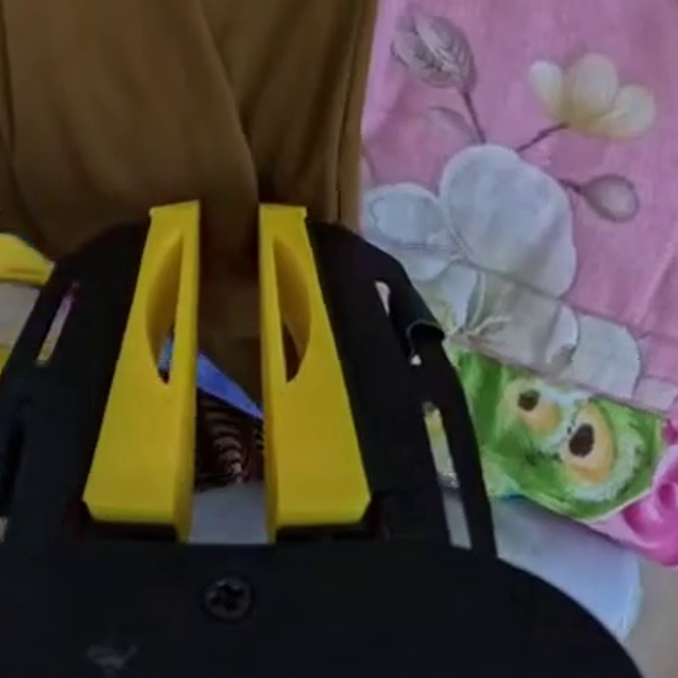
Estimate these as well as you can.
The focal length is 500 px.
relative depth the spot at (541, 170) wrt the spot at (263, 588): 8.6 cm
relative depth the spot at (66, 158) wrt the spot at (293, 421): 8.5 cm
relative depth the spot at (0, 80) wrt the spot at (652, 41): 2.8 cm
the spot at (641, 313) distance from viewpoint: 14.9 cm
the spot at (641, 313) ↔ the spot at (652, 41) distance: 8.6 cm
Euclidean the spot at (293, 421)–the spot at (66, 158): 15.1 cm
